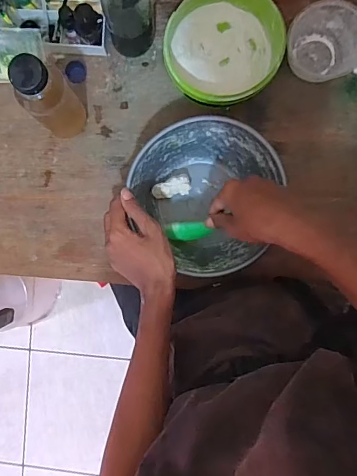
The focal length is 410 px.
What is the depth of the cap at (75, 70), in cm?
62.4
